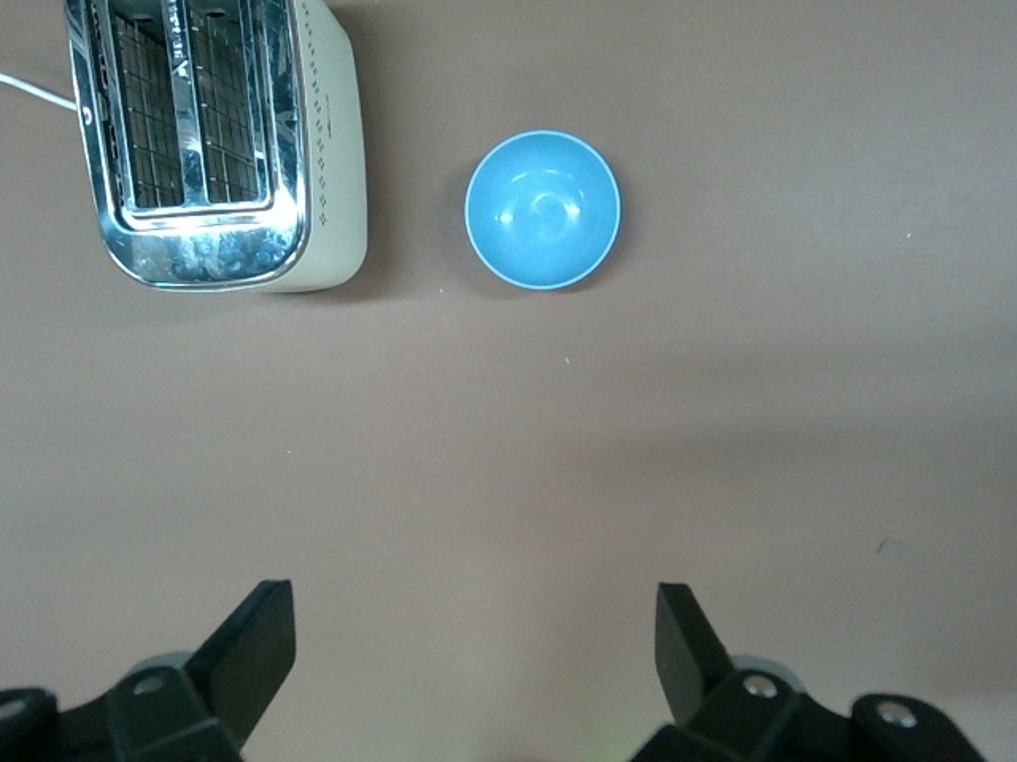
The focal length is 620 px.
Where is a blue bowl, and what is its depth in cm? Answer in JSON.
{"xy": [542, 194], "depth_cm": 56.6}
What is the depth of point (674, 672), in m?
0.133
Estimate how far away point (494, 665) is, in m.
0.653
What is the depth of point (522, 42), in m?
0.565
